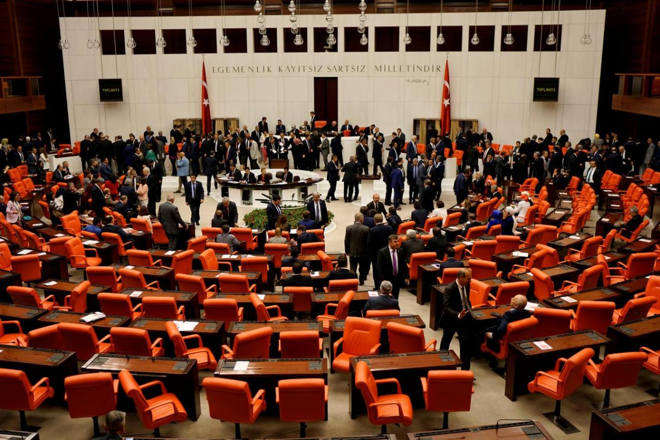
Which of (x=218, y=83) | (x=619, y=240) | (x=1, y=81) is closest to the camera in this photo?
(x=619, y=240)

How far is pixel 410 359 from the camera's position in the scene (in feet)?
20.4

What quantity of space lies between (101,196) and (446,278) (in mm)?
8852

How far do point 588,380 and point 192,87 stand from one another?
66.8 ft

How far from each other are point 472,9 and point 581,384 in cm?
1963

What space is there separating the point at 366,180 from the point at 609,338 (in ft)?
44.8

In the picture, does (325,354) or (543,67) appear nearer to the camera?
(325,354)

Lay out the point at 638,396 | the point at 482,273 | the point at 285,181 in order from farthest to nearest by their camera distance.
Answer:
1. the point at 285,181
2. the point at 482,273
3. the point at 638,396

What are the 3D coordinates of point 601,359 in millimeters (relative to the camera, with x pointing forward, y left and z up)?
(7848, -3632, -1866)

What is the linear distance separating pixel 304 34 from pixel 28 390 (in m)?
20.4

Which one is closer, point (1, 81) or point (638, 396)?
point (638, 396)

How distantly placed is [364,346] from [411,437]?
2.00m

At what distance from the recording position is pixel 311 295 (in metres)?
8.34

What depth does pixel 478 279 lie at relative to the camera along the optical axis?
8.98 metres

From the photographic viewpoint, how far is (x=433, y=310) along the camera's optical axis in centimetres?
873

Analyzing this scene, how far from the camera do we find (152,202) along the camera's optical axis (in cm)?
1567

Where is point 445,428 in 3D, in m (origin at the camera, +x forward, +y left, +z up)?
(6.10, -1.20, -2.17)

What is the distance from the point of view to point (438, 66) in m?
23.0

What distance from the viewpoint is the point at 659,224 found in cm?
1177

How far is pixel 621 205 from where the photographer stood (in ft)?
48.3

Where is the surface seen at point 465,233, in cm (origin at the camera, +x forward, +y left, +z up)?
(1224, -282, -29)

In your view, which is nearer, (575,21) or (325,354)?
(325,354)

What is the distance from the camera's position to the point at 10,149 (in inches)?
747
